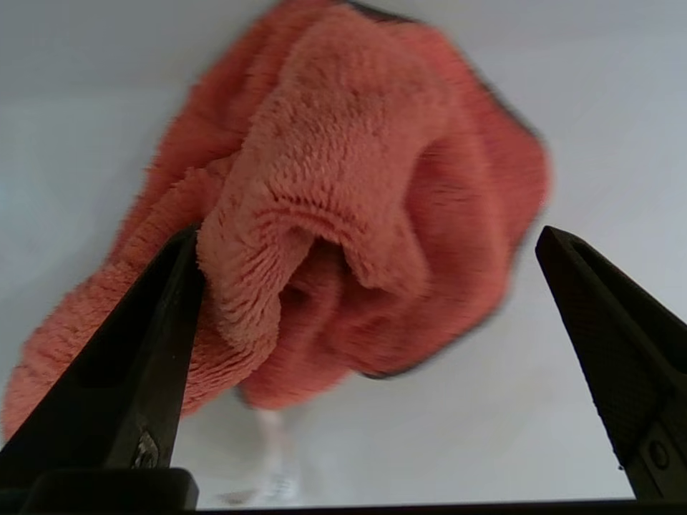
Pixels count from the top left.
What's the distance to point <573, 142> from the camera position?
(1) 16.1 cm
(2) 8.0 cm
1
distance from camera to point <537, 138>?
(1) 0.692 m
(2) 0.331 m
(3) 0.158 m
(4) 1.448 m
3
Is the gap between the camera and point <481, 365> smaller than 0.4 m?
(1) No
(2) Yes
2
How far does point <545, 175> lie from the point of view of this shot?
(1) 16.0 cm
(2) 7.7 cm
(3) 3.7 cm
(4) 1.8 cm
1
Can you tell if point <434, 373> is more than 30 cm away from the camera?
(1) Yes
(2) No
2
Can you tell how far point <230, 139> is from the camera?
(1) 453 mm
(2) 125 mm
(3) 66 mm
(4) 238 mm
2
